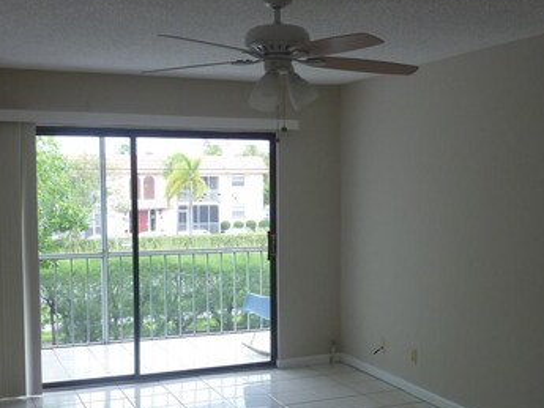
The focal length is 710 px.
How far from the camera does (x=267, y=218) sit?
6.19 m

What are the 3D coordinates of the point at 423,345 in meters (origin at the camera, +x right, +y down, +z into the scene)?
(1.09, 1.02, 5.03)

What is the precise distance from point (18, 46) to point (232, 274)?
326 centimetres

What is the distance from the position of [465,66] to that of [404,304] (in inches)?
70.5

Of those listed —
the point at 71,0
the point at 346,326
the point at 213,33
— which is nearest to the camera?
the point at 71,0

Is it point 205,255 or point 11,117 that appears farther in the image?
point 205,255

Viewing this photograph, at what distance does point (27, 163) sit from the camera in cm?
518

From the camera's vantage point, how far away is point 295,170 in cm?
597

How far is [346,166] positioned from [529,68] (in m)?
2.20

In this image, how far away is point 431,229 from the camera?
4.92 metres

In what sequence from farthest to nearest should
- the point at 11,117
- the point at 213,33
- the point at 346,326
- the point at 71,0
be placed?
the point at 346,326
the point at 11,117
the point at 213,33
the point at 71,0

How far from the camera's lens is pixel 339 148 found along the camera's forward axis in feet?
20.0

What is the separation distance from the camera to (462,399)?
4.62m

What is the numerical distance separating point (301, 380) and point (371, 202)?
1.53 m

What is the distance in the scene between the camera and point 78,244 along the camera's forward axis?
5.98 metres

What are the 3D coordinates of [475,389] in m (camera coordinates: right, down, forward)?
(1.32, 1.21, 4.50)

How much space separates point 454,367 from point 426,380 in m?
0.37

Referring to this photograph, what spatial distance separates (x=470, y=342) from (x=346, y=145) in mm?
2148

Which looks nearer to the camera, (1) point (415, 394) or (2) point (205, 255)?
(1) point (415, 394)

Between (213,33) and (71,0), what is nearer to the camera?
(71,0)

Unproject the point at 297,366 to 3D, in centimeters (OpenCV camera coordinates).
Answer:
(22, 140, 604)

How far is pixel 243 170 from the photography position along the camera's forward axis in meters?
6.23

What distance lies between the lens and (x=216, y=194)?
6.41 metres
